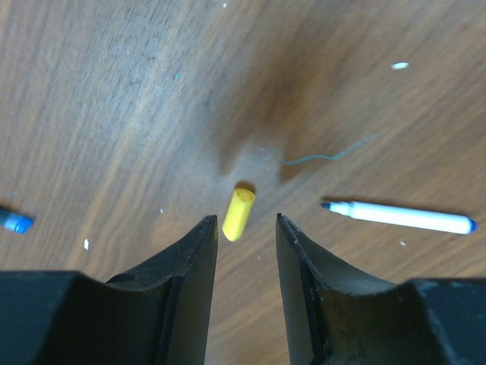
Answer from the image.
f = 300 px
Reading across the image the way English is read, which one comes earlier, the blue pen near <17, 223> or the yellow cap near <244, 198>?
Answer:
the blue pen
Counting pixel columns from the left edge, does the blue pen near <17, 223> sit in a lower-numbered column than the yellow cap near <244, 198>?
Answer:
yes
